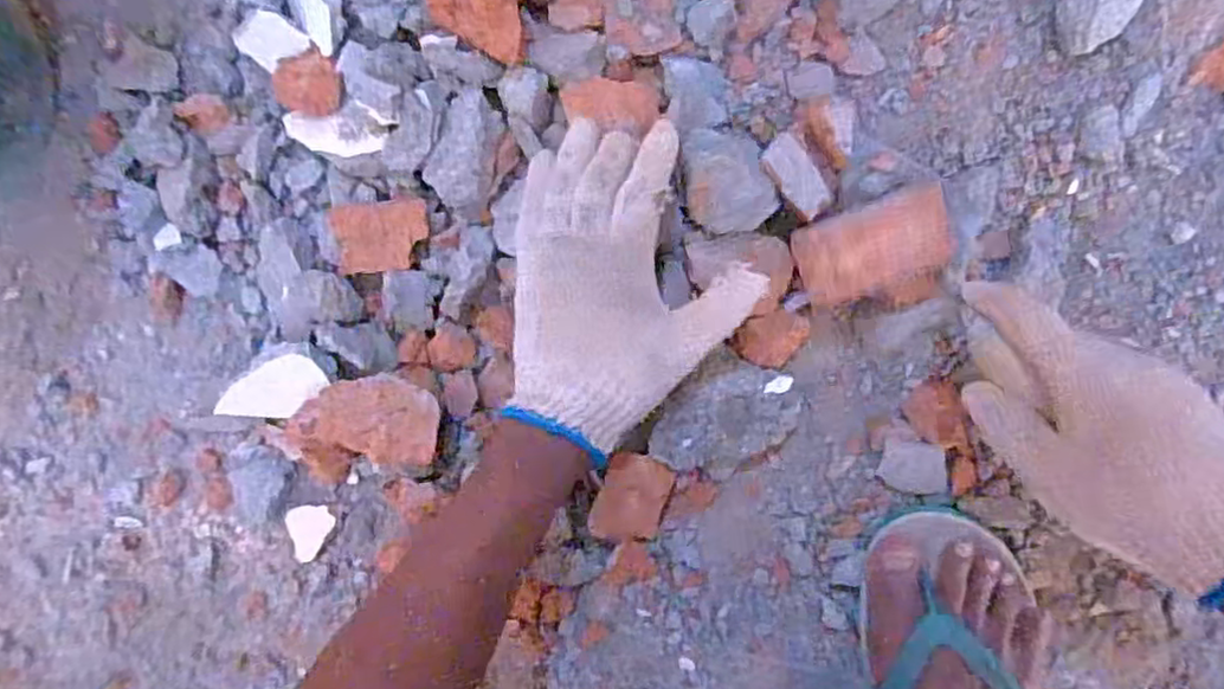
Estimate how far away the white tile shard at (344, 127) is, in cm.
48.3
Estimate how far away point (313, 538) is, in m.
0.525
